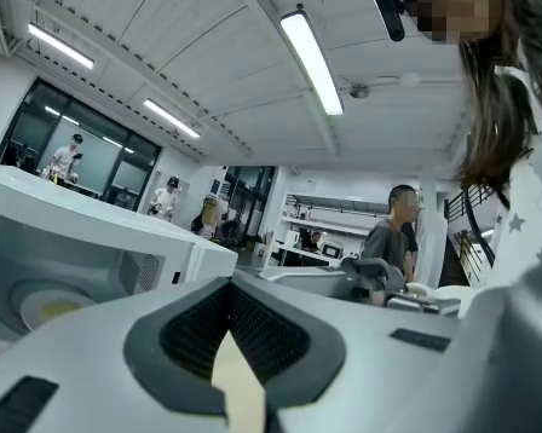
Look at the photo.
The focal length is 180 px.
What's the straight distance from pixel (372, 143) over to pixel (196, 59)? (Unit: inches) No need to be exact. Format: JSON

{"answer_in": 118}

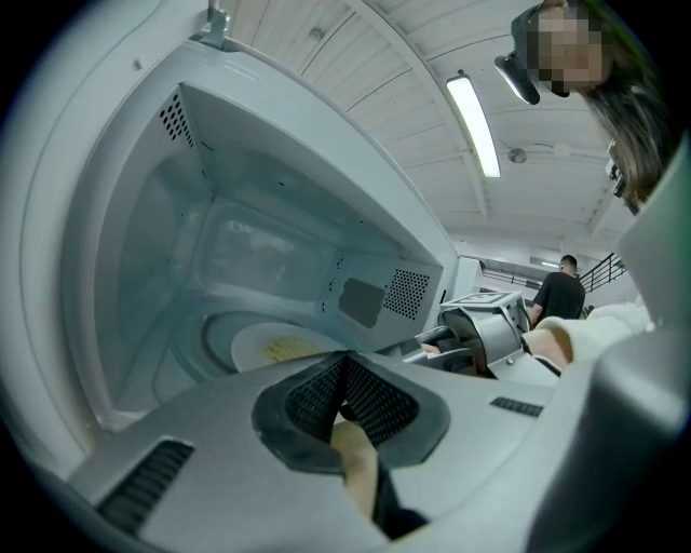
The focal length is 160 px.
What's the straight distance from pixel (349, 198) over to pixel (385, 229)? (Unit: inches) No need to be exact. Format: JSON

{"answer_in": 2}

